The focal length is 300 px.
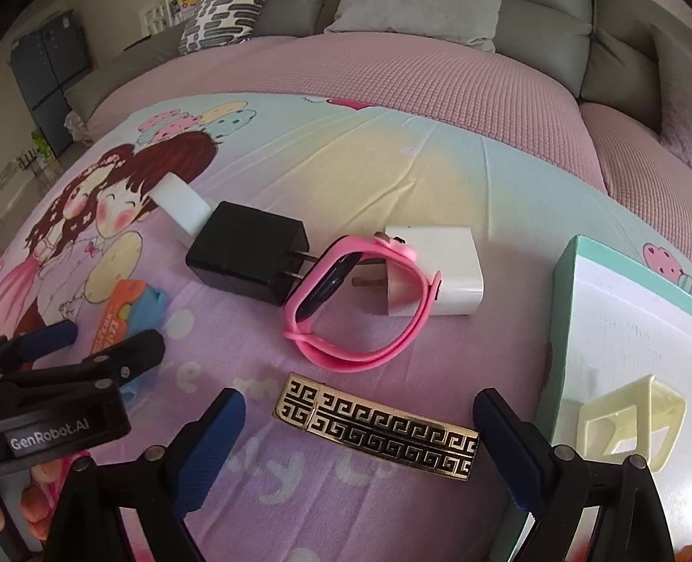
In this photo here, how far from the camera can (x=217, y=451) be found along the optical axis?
0.268 ft

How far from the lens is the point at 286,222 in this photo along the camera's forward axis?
5.54 inches

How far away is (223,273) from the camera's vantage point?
5.17 inches

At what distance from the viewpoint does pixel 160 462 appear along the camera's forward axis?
2.37 inches

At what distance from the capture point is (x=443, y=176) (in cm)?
18.7

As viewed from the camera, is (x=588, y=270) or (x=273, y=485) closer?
(x=273, y=485)

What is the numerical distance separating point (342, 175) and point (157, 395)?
17.3 centimetres

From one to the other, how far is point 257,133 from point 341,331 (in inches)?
8.01

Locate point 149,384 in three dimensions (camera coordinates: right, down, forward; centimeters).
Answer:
(-10.5, 5.2, 12.6)

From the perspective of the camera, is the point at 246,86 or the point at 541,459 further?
the point at 246,86

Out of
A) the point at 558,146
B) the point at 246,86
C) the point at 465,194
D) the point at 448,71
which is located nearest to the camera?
the point at 465,194

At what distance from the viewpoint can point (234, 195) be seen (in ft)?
0.63

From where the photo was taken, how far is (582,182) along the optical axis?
0.19m

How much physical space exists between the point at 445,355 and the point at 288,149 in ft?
0.61

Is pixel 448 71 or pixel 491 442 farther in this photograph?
pixel 448 71

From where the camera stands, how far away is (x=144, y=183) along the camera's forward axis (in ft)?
0.72

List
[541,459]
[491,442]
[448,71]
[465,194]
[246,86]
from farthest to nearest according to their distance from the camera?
1. [246,86]
2. [448,71]
3. [465,194]
4. [491,442]
5. [541,459]

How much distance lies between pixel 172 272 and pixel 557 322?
21.4 centimetres

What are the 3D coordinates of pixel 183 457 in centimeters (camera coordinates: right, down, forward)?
(-4.7, 4.8, 6.4)

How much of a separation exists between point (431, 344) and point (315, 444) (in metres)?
0.07

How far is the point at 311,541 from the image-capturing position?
8.4cm

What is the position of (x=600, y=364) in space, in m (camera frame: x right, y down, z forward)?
(0.130, 0.039, 0.106)

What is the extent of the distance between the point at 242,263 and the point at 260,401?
2.46 inches
